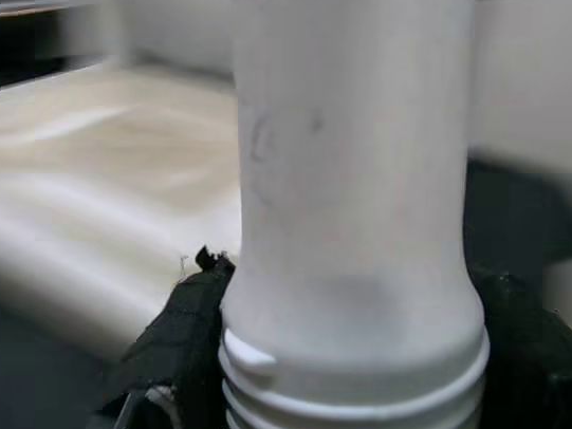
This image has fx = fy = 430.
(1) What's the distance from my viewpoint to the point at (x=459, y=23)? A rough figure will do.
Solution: 56 mm
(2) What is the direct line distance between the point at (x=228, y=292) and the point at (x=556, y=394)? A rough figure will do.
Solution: 49 mm
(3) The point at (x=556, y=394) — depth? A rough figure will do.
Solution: 55 mm
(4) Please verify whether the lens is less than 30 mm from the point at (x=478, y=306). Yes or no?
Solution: no
